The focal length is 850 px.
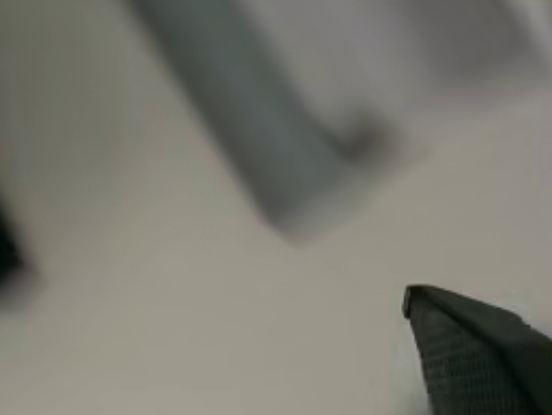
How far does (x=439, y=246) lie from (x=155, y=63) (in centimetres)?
11.7

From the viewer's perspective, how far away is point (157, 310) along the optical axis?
25.3 centimetres

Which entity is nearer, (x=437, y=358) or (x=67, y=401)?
(x=437, y=358)

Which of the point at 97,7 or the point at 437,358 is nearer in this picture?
the point at 437,358

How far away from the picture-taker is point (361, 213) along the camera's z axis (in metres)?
0.295

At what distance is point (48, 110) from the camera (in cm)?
24.8

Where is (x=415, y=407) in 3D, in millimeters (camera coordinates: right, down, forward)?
(46, 67, 292)

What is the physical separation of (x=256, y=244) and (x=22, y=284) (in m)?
0.077

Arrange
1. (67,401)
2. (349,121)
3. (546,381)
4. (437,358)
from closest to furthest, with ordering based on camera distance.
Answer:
(546,381) → (437,358) → (67,401) → (349,121)

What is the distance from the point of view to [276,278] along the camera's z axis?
0.901ft

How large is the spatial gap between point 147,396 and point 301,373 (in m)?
0.053

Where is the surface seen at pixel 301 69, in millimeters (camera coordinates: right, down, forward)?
(8, -45, 292)

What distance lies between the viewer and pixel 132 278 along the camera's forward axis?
0.822ft

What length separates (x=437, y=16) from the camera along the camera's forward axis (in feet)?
1.072

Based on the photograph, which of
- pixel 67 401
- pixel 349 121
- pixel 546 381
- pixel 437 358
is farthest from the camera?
pixel 349 121

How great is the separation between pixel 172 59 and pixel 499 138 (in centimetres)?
12.9

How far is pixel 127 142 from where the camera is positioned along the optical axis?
0.259 m

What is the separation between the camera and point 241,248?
271mm

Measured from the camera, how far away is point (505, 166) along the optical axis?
1.081ft

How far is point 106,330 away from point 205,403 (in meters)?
0.038

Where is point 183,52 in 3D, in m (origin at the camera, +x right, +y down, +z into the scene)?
(-0.029, -0.047, 0.264)

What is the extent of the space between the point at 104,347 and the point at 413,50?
0.510ft

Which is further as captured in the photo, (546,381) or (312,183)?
(312,183)
